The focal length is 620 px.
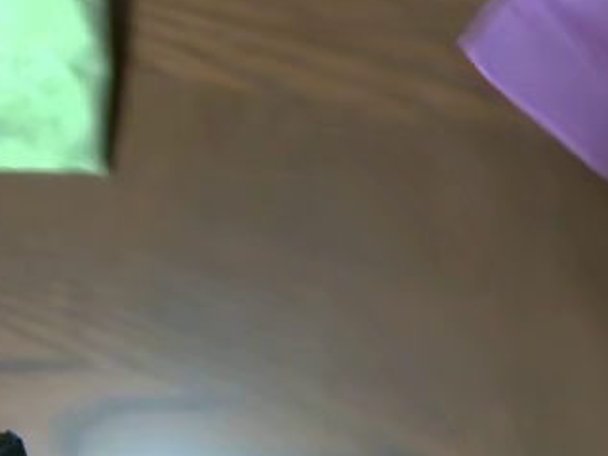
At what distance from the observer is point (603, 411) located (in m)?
0.299

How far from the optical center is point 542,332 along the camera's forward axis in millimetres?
313

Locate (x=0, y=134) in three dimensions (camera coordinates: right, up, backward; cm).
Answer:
(-17.7, 5.4, -36.6)

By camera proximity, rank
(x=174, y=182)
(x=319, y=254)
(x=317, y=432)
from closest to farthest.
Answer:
(x=317, y=432)
(x=319, y=254)
(x=174, y=182)

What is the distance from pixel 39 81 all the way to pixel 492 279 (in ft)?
0.949

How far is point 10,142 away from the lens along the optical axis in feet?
1.192

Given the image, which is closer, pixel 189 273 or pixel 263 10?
pixel 189 273

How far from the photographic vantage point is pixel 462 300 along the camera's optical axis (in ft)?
1.065

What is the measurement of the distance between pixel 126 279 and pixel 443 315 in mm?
182

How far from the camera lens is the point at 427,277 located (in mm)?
331

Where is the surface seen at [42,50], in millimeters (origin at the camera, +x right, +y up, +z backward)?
(-158, 107, -380)

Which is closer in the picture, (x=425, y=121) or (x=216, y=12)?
(x=425, y=121)

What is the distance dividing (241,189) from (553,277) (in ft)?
0.588

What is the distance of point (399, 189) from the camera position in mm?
346

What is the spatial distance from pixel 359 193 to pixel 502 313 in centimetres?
10.1

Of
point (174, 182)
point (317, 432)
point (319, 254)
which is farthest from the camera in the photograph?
point (174, 182)

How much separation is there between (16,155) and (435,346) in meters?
0.262

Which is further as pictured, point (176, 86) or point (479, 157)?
point (176, 86)

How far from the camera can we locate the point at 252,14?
391 millimetres

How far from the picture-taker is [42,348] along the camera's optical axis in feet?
1.187

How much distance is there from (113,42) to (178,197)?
0.385 ft

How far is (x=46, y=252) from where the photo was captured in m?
0.376

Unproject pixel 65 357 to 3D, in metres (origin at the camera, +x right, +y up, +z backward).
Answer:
(-0.138, -0.075, -0.357)
